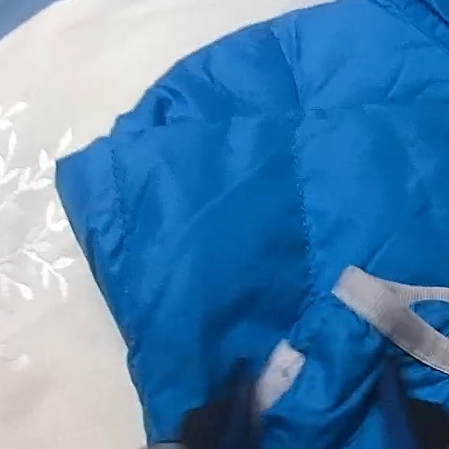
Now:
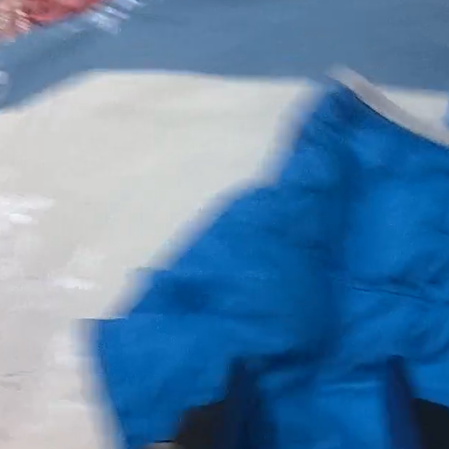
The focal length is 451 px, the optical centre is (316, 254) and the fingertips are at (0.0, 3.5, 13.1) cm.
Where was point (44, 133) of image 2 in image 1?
[18, 58]
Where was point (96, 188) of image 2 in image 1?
[72, 86]
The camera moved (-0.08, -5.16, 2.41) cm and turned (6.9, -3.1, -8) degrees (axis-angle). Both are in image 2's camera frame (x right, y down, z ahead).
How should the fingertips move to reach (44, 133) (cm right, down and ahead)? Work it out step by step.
Same point in image 1: (18, 58)
Lens distortion: too large to triangulate
Depth by eye ≈ 22.4 cm
Right of the camera ≈ -16.1 cm
Down from the camera ≈ -7.2 cm
Offset = (right, down, depth) - fingertips = (-16.1, -7.2, 22.4) - (0.0, 3.5, 13.1) = (-16.1, -10.7, 9.3) cm
Would the fingertips close on that exact spot? no
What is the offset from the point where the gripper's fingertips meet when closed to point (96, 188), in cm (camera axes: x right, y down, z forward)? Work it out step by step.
Same point in image 1: (72, 86)
Lens distortion: too large to triangulate
Depth by eye ≈ 20.7 cm
Right of the camera ≈ -11.1 cm
Down from the camera ≈ -3.3 cm
Offset = (right, down, depth) - fingertips = (-11.1, -3.3, 20.7) - (0.0, 3.5, 13.1) = (-11.1, -6.8, 7.6) cm
Would the fingertips close on that exact spot? no
